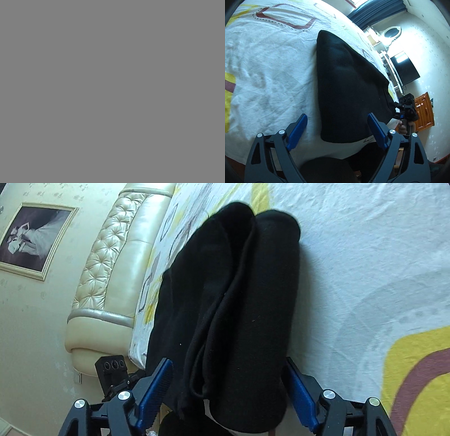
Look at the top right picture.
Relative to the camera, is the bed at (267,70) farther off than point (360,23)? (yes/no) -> No.
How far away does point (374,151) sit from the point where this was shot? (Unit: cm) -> 24.4
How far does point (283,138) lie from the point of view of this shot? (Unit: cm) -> 6.2
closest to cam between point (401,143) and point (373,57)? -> point (401,143)
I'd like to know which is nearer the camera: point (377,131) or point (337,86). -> point (377,131)
